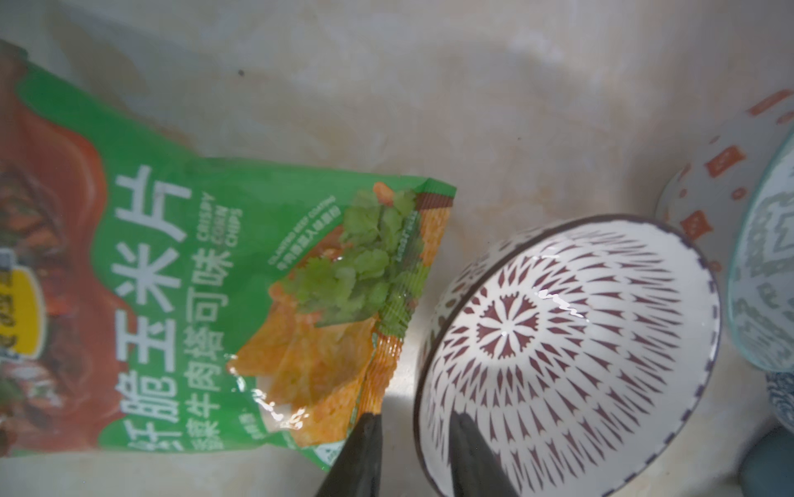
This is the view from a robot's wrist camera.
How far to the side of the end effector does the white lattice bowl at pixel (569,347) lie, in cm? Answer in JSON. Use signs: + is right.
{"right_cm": 7.8}
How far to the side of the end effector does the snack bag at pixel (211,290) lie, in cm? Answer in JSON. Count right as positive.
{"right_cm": -5.4}
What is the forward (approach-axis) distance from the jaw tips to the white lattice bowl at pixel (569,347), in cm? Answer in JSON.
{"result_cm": 3.9}
